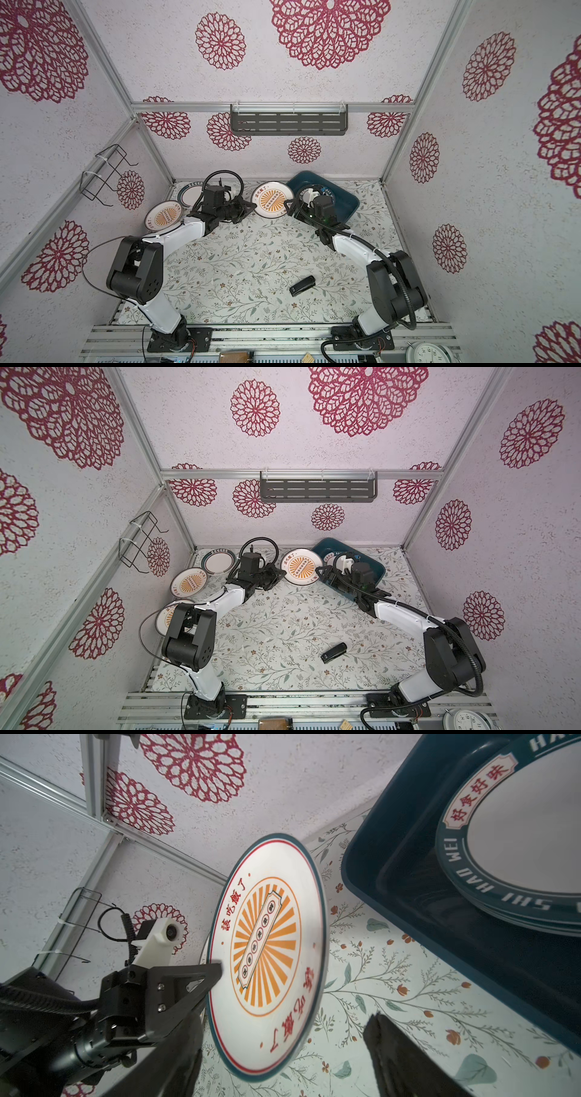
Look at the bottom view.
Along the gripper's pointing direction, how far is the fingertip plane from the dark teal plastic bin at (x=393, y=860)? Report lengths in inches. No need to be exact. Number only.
9
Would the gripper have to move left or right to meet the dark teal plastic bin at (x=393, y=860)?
right
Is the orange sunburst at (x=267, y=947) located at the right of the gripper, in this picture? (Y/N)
N
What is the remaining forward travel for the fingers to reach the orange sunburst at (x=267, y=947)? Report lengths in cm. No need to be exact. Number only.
7
